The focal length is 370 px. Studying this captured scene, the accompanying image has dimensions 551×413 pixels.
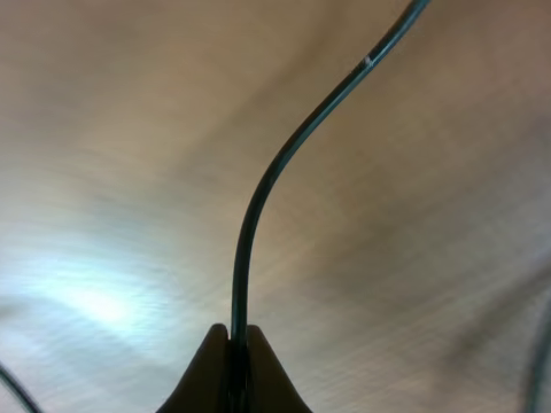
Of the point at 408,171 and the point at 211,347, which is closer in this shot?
the point at 211,347

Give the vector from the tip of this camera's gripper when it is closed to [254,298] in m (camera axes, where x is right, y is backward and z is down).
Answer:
(0.003, -0.020, -0.006)

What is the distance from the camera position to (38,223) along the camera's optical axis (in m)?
0.126

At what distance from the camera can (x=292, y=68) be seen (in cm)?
11.0

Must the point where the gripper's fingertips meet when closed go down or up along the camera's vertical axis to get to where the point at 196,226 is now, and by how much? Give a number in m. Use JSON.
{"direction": "up", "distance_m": 0.028}

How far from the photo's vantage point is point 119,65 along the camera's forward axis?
0.382 ft

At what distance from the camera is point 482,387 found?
11.3 centimetres

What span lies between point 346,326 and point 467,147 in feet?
0.200

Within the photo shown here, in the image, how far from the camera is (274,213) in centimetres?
11.0

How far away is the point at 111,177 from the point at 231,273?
0.052 meters

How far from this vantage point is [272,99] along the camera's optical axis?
11.2 centimetres

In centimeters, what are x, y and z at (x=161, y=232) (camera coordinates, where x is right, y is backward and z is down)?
(-3.8, -11.9, 0.8)

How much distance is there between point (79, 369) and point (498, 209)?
0.147 m

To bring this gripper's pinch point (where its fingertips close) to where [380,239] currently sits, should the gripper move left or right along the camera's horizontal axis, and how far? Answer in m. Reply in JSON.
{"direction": "right", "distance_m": 0.040}

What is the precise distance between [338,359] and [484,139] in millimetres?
75

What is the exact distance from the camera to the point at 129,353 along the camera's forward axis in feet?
0.412

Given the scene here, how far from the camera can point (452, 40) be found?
0.342 feet

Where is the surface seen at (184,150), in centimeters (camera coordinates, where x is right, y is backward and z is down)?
(-2.9, -11.6, -1.8)

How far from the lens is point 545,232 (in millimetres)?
106

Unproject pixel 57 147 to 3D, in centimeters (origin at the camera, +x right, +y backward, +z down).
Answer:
(-7.6, -12.2, -2.1)

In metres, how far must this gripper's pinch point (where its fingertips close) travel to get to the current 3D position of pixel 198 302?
0.029

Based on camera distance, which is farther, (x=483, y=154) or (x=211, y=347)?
(x=483, y=154)

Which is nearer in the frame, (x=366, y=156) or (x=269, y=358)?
(x=269, y=358)

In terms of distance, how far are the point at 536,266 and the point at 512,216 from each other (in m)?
0.015

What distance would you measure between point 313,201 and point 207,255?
0.123 ft
